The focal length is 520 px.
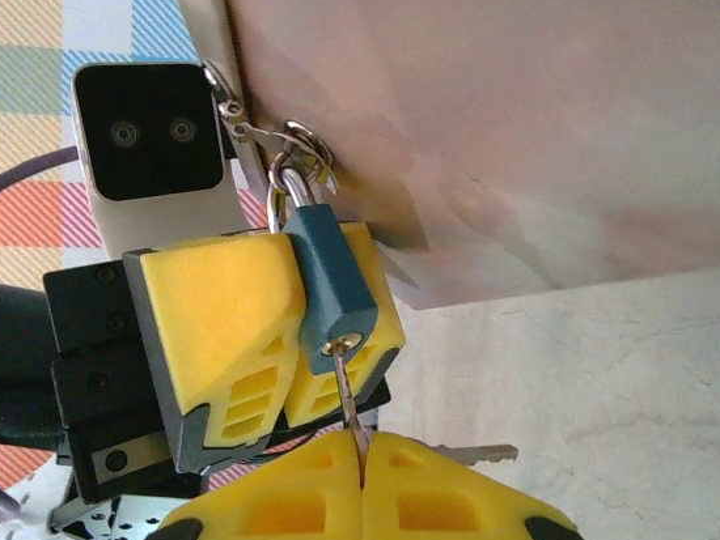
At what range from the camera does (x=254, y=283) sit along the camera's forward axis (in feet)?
0.31

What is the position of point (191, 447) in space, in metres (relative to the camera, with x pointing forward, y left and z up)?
(0.119, 0.039, -0.041)

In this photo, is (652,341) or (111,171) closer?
(111,171)

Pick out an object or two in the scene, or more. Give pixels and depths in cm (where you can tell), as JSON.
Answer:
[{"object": "small dark padlock", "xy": [331, 280], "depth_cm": 9.1}, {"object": "key", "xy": [346, 391]}]

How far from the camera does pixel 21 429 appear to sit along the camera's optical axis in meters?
0.21

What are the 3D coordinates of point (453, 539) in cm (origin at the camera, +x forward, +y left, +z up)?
(6.0, -1.1, -3.2)

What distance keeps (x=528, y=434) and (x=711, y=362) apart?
0.15 meters

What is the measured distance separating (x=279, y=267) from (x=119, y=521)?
220 millimetres

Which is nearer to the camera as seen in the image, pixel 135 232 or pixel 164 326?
pixel 164 326

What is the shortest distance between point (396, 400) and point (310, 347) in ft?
1.77

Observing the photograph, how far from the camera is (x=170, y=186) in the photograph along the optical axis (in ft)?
0.54

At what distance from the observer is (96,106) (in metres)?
0.15

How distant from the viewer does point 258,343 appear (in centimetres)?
9.5

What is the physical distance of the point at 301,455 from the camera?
82 millimetres

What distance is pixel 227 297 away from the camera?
0.10 metres

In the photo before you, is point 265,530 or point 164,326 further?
point 164,326

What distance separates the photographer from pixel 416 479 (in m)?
0.07

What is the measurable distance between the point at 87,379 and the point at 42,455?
1.959 ft
